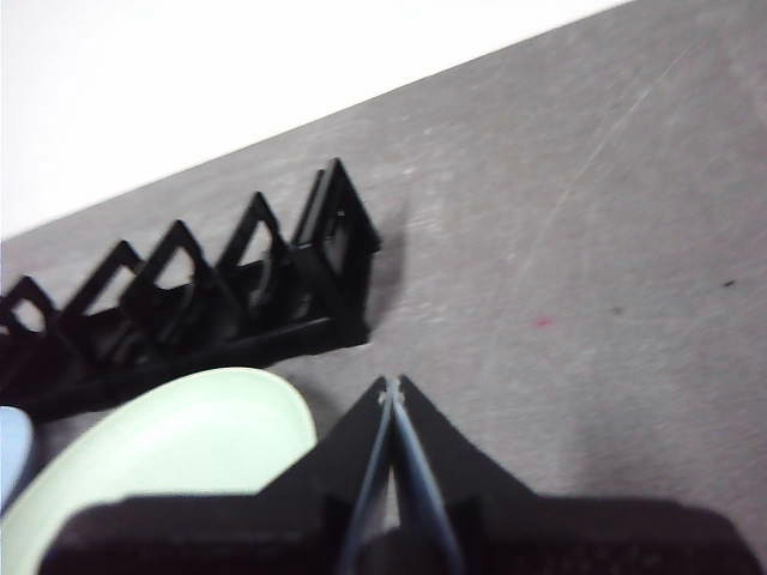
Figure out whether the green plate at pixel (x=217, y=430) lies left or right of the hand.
That's left.

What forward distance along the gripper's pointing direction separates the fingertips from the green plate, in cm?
Roughly 16.2 centimeters ahead of the tips.

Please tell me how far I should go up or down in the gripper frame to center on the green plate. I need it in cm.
Around 12.3 centimeters down, I think.

